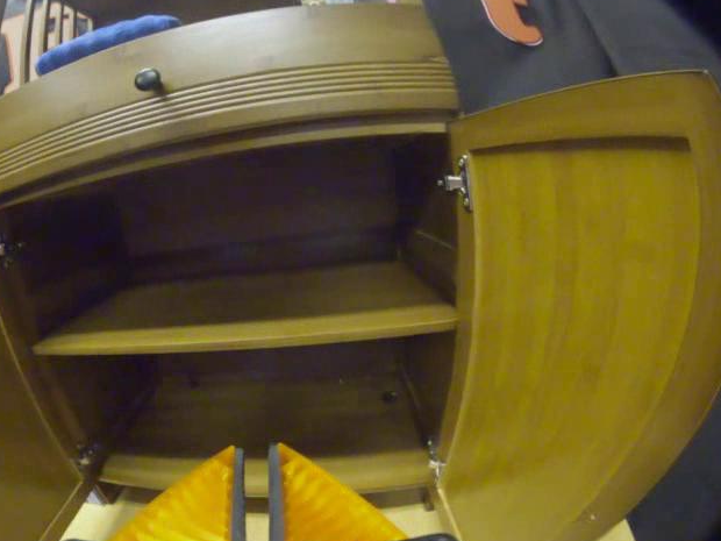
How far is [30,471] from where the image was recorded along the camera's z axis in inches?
10.03

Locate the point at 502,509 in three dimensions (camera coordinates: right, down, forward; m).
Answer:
(0.156, 0.237, 0.264)

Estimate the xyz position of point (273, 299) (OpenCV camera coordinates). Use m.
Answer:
(-0.113, 0.043, 0.475)

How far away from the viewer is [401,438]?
1.802 ft

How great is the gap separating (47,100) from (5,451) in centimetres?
46.1

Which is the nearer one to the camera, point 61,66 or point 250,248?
point 61,66

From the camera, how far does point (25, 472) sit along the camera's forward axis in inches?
9.59

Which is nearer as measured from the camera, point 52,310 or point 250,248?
point 52,310

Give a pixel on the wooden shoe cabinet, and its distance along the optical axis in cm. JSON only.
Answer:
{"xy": [212, 102], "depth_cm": 27.5}

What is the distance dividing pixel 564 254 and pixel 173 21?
1.475ft

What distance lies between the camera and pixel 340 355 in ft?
2.48

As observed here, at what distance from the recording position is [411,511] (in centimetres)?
47.3

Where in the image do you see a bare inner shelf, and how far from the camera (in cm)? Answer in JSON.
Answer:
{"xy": [247, 318], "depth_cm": 41.7}

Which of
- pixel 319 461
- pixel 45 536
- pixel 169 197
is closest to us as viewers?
pixel 45 536

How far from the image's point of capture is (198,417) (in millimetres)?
595

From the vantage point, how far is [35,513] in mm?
228

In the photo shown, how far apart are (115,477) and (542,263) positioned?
63.5 centimetres

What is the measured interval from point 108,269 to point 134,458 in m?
0.39

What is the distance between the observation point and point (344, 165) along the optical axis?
608 mm

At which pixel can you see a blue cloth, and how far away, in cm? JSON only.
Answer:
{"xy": [101, 42], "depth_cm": 25.8}

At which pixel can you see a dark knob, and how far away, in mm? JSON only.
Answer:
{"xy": [148, 80], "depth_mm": 248}
